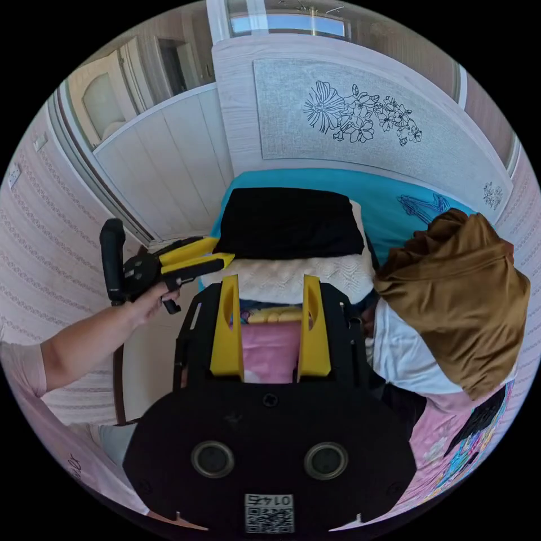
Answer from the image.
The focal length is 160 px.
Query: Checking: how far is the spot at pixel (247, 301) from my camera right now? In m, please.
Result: 0.28
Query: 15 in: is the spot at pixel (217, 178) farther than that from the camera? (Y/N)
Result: Y
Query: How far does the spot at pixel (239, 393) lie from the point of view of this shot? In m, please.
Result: 0.05
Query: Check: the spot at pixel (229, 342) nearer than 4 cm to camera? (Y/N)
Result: N
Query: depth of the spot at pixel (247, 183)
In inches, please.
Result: 17
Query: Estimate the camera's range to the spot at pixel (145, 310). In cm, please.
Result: 18
